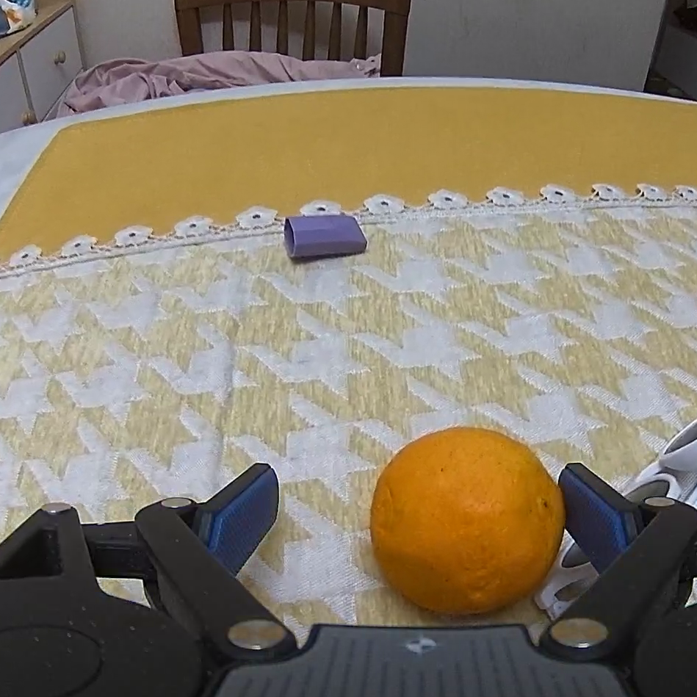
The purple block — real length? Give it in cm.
3.9 centimetres
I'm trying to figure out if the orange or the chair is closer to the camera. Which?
The orange
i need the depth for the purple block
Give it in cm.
25.6 centimetres
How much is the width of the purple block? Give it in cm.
2.2 centimetres
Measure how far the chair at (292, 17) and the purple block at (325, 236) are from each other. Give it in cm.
85.4 centimetres
